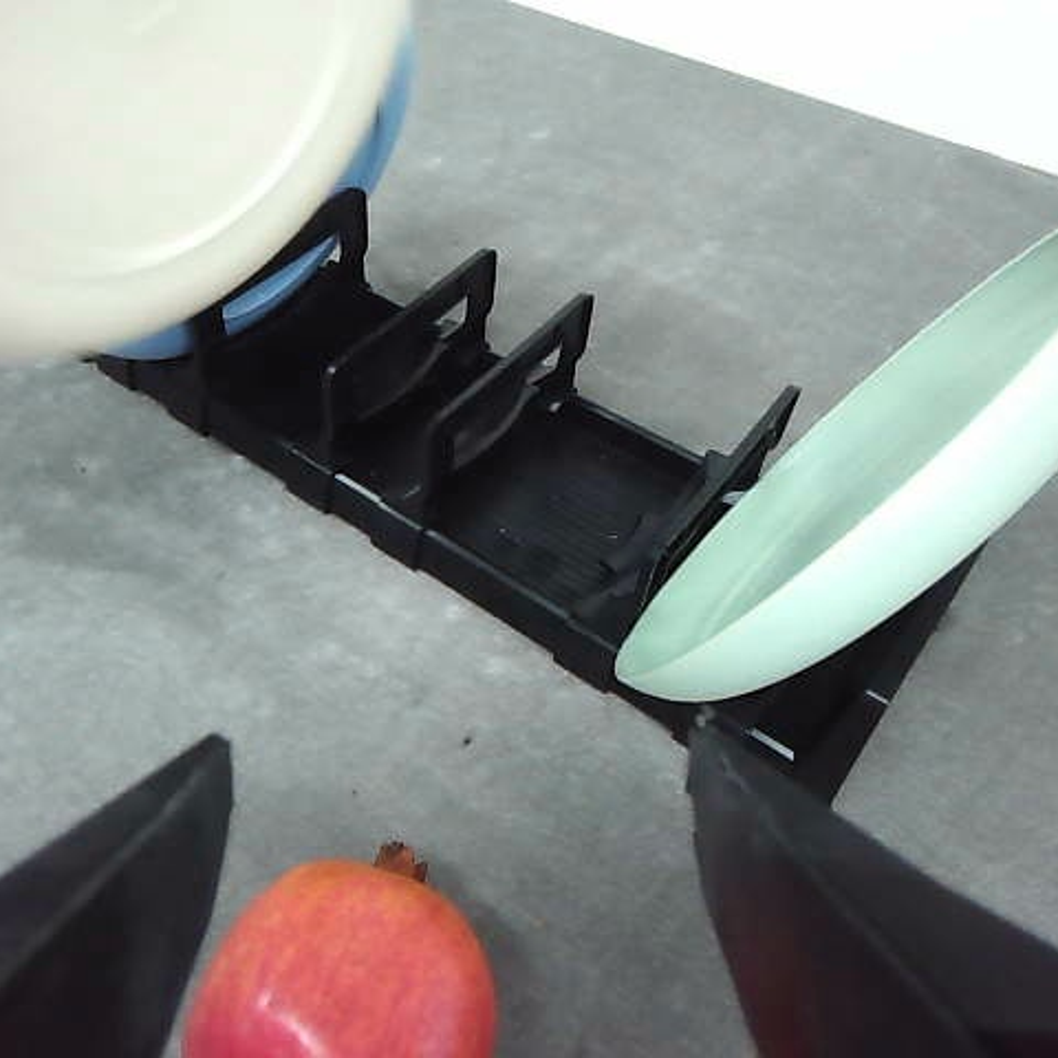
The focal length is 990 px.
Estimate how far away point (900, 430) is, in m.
0.361
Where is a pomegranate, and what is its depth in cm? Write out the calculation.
Pixel: (342, 970)
Opposite edges: (217, 948), (483, 948)
Apparent span = 483 − 217 = 266 px
Actual span ≈ 6.8 cm
Depth = focal length × actual span ÷ apparent span = 990 × 6.8 ÷ 266 = 25.3 cm
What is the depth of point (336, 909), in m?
0.249
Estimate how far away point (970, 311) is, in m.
0.362
